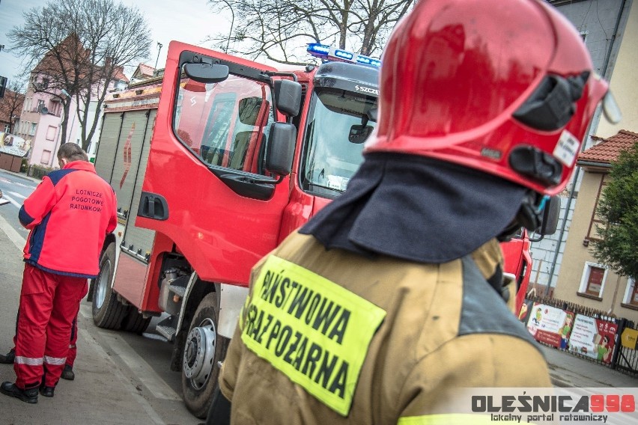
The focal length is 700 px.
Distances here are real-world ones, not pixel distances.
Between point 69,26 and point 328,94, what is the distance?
4292cm

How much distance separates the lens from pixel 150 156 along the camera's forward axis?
5.96 meters

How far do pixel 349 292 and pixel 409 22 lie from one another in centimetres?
59

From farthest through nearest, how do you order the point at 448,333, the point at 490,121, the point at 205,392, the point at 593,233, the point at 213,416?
the point at 593,233 > the point at 205,392 > the point at 213,416 > the point at 490,121 > the point at 448,333

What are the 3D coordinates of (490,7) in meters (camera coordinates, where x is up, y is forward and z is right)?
(0.40, 1.36, 0.33)

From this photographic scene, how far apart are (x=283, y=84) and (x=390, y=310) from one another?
434 centimetres

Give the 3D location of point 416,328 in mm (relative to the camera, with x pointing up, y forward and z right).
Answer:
(-194, 1161, 162)

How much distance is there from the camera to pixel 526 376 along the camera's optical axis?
110 centimetres

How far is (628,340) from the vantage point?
18.7 metres

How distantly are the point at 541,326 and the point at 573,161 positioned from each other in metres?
20.5

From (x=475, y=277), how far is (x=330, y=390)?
1.11 ft

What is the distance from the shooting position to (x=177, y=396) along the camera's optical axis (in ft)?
21.2

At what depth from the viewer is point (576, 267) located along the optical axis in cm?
2755

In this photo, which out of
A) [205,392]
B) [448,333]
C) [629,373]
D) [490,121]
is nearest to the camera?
[448,333]

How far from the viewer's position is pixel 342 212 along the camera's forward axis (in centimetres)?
143

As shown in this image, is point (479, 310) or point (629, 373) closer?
point (479, 310)

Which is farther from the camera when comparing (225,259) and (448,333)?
(225,259)

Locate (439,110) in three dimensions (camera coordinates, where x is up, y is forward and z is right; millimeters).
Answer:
(204, 1397, 242)

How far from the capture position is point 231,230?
578 centimetres

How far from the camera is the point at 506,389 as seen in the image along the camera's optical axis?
1.09 meters

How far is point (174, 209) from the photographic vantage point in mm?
5875

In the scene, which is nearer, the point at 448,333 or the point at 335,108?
the point at 448,333

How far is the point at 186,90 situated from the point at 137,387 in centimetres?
272
